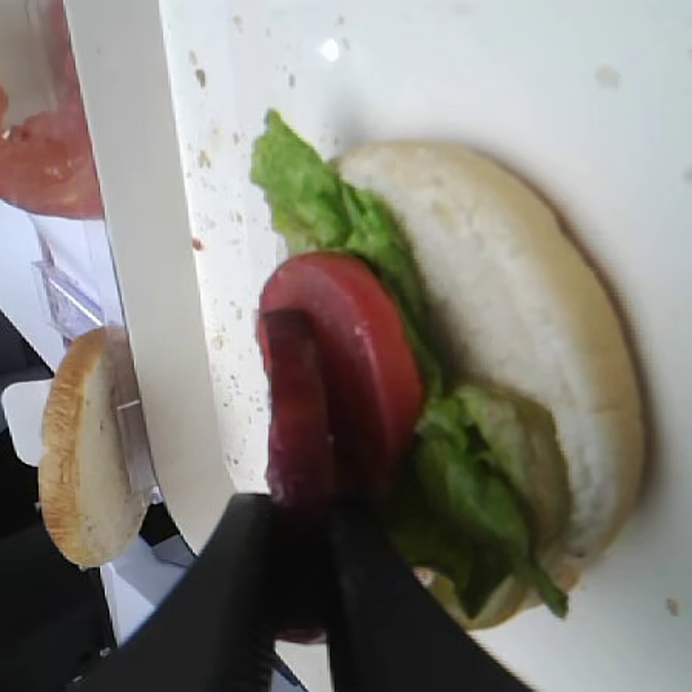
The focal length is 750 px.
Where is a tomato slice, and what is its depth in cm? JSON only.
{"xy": [362, 362], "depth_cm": 12.1}
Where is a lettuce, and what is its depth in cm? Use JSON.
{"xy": [460, 461], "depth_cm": 12.0}
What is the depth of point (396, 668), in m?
0.072
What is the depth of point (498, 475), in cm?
11.8
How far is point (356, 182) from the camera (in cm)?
13.6
